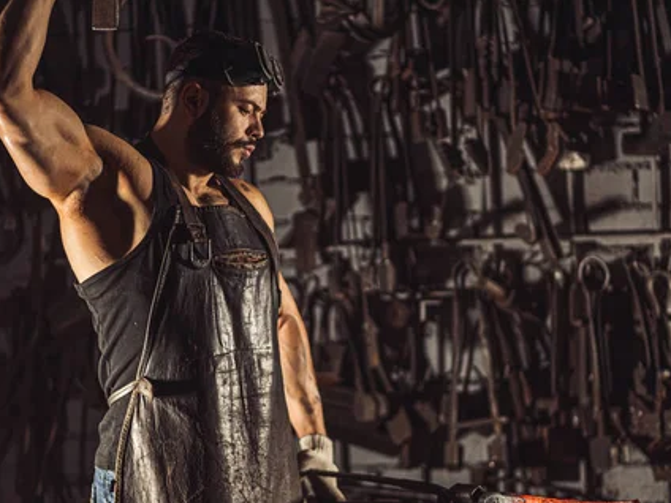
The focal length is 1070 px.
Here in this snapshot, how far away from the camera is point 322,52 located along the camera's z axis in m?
4.54

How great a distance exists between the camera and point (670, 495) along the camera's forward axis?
464cm

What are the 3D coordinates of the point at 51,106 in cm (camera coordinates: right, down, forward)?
(-63, -32, 237)

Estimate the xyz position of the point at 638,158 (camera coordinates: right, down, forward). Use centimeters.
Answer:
(133, -41, 469)

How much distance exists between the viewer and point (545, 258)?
4.65m

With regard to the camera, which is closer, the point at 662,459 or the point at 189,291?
the point at 189,291

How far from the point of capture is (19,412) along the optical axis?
465 cm

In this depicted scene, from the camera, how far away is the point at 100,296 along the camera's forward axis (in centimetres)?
261

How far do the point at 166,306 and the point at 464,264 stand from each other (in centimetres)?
225

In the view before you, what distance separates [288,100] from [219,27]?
467 millimetres

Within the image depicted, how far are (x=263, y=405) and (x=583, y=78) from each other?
2.49m

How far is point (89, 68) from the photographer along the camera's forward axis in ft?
15.6

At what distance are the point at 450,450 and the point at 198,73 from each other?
233 cm

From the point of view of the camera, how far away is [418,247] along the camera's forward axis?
15.4 ft

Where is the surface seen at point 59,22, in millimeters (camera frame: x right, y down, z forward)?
(-1238, -1025, 4786)

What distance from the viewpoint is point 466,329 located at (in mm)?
4680

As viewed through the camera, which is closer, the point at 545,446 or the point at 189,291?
the point at 189,291

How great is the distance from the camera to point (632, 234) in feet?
15.4

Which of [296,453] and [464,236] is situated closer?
[296,453]

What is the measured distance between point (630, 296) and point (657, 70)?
97 cm

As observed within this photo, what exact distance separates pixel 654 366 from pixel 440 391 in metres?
0.91
